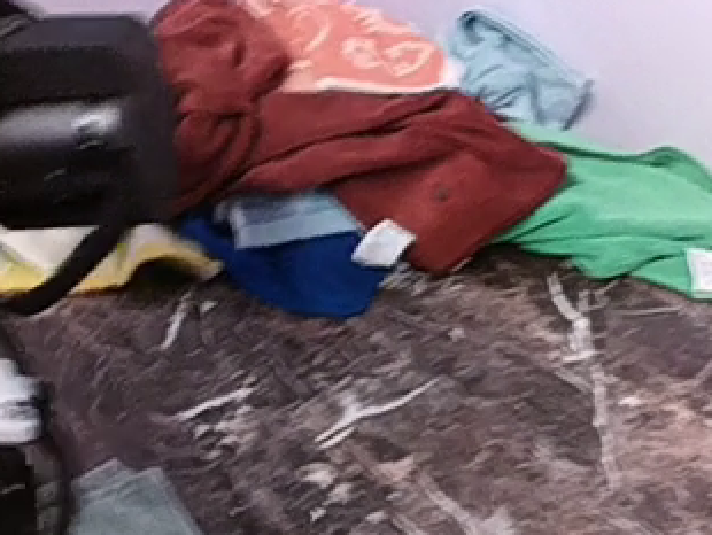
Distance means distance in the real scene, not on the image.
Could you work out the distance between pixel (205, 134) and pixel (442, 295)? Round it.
17 centimeters
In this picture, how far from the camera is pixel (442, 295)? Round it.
45 centimeters
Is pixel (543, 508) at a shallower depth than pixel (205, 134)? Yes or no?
yes
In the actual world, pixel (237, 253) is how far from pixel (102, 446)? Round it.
15 centimeters
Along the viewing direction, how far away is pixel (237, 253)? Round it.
46 centimeters
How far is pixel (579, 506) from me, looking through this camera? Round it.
32 centimeters
